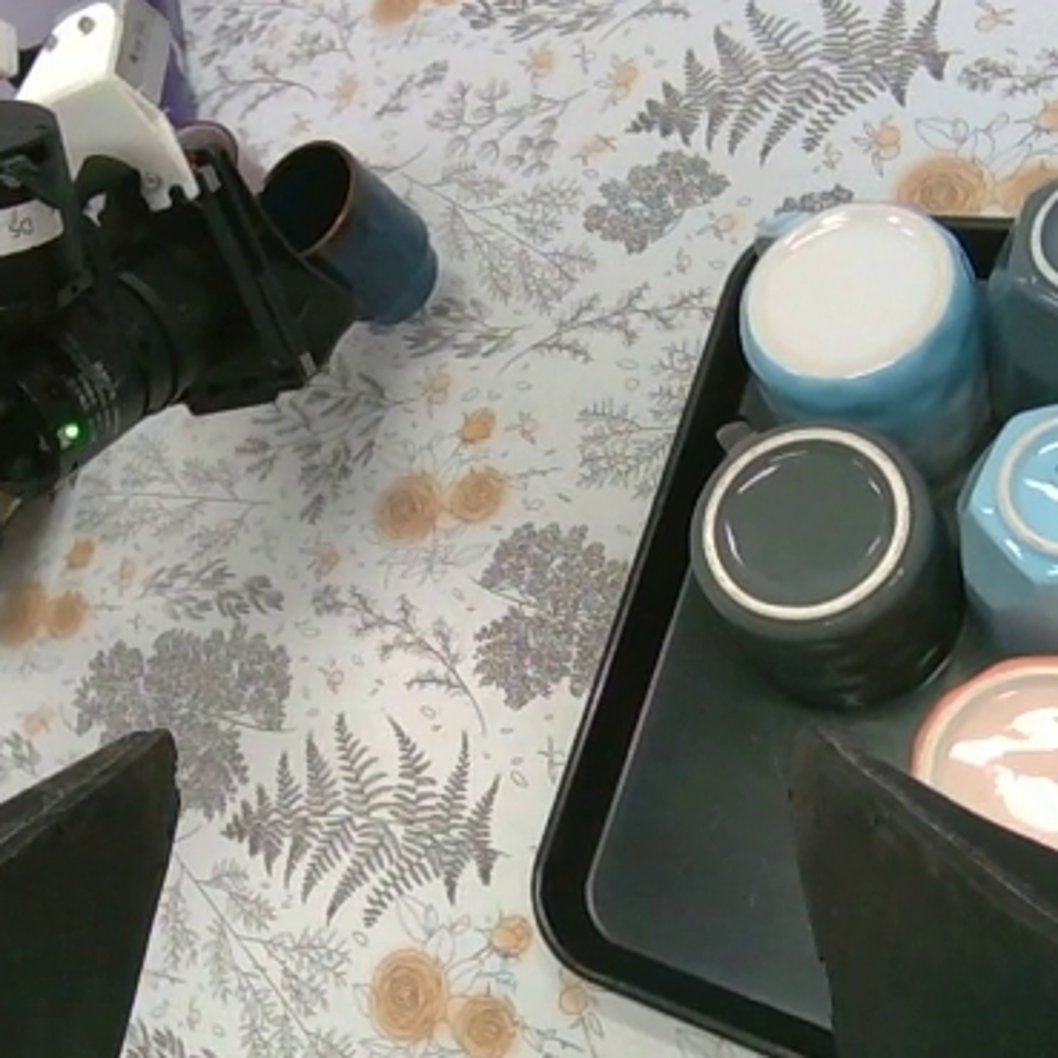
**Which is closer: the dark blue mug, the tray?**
tray

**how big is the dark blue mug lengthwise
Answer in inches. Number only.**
3.9

